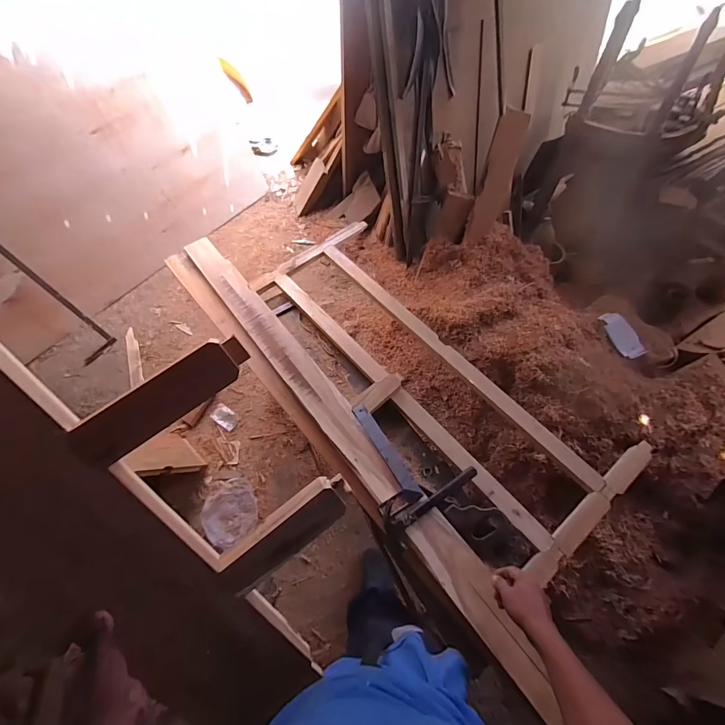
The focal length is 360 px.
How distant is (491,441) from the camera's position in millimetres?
1329

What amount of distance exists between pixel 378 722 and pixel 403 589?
80.3 centimetres

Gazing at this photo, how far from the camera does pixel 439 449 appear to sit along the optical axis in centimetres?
104.5

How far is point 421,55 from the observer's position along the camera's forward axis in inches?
50.47

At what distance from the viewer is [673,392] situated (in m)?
1.303

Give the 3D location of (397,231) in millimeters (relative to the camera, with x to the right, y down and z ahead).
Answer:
(173, -643, 1760)

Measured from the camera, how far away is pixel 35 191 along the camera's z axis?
5.242 ft

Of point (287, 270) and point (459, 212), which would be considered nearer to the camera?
point (287, 270)

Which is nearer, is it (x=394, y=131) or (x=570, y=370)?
(x=570, y=370)

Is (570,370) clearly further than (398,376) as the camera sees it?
Yes

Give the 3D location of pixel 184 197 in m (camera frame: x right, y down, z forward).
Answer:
(-1.047, -0.970, 2.101)

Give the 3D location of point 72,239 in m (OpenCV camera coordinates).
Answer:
(-1.428, -0.607, 1.766)

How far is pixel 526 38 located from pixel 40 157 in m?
2.267

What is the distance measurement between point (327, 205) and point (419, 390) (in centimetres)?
143.6

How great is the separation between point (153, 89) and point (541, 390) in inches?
90.39

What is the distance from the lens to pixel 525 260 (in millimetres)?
1668

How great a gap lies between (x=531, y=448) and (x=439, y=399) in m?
0.379

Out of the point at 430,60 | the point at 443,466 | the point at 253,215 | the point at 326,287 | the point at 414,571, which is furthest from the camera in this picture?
the point at 253,215

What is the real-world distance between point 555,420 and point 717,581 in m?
0.710

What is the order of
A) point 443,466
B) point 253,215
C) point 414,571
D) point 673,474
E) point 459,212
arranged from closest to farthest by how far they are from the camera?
point 414,571, point 443,466, point 673,474, point 459,212, point 253,215

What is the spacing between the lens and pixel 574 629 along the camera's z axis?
3.761ft

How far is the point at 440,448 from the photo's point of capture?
104.3 centimetres

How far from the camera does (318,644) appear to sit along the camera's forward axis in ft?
4.100
